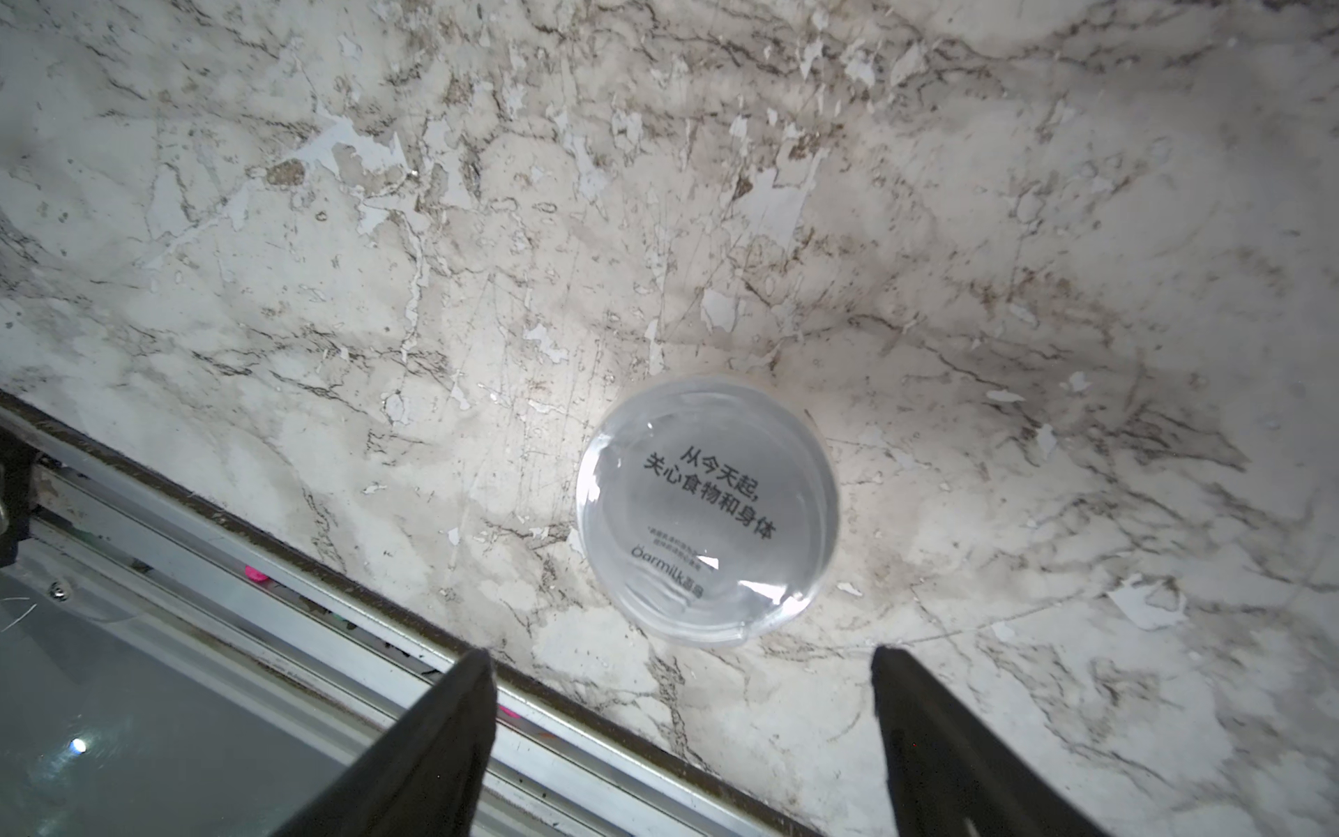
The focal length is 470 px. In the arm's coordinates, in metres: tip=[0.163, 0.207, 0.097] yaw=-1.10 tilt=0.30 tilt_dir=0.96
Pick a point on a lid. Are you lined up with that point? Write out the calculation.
Lid: pixel (704, 480)
Spot straight below the gripper: (695, 581)
Error right in the image: about 0.002 m
Error up in the image: about 0.028 m
Image right, in the arm's axes = (cos(yaw), sin(yaw)) = (cos(-1.10), sin(-1.10)) = (0.454, -0.891)
Image up, in the arm's axes = (-sin(yaw), cos(yaw)) = (0.891, 0.454)
Move = error right * image right + error up * image up = 0.002 * (0.454, -0.891) + 0.028 * (0.891, 0.454) = (0.026, 0.011) m
Goal = tip + move = (0.163, 0.207) + (0.026, 0.011) = (0.189, 0.218) m
Distance to move = sqrt(0.026^2 + 0.011^2) = 0.028 m
Lined up (within 0.02 m)? 0.028 >= 0.02, so no
